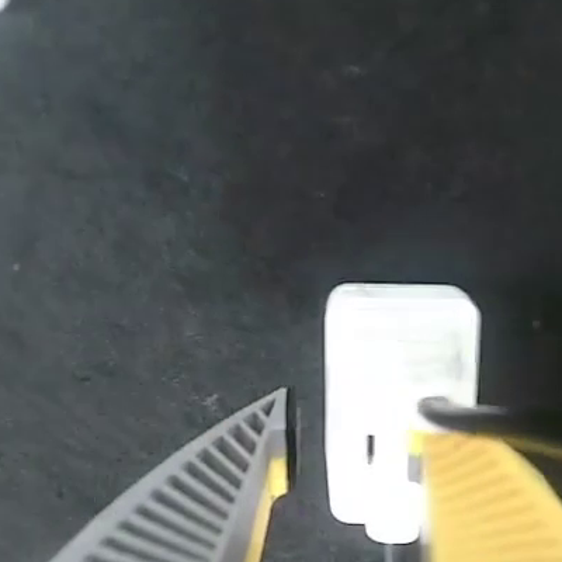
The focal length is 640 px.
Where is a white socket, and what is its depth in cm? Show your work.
Position in the image: (398, 361)
Opposite edges: (398, 543), (403, 284)
Apparent span = √((403 − 398)² + (543 − 284)²) = 259 px
True span ≈ 4.6 cm
Depth = focal length × true span ÷ apparent span = 640 × 4.6 ÷ 259 = 11.4 cm
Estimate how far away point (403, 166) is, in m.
0.11
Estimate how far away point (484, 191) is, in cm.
10.9
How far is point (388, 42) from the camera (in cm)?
10.3
